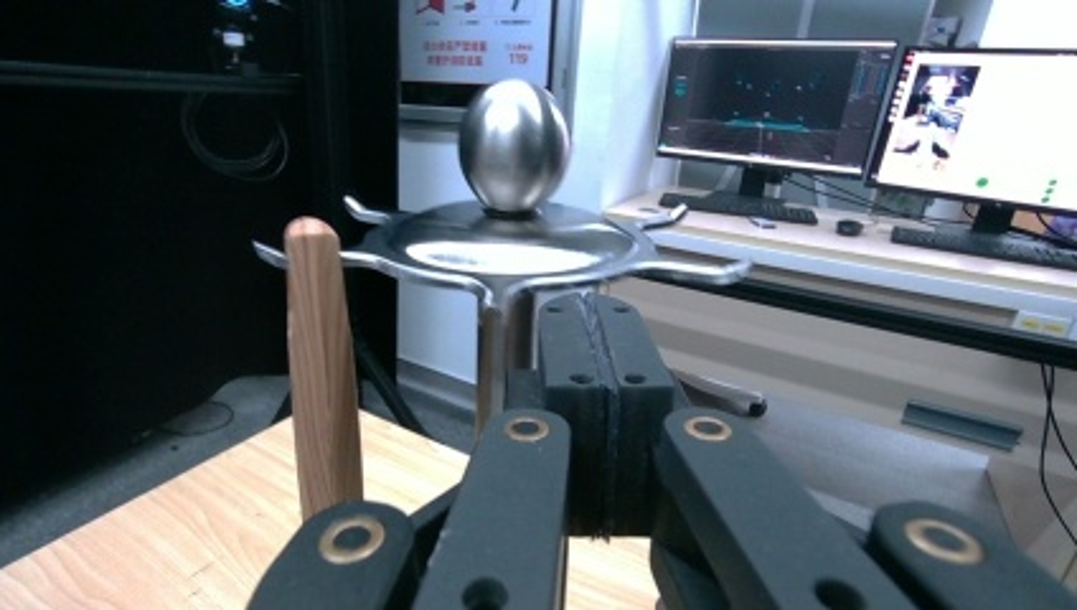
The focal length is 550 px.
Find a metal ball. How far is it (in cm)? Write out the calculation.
Pixel: (514, 141)
Edge pixels: (514, 80), (514, 212)
Apparent span = 212 - 80 = 132 px
True span ~ 3.5 cm
Distance from the camera = focal length * true span / apparent span = 550 * 3.5 / 132 = 14.6 cm
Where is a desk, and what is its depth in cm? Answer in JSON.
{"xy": [890, 273], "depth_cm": 117.6}
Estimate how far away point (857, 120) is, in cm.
146.5
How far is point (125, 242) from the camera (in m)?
1.311
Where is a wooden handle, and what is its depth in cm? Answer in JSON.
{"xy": [316, 369], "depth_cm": 15.9}
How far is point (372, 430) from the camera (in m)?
0.735
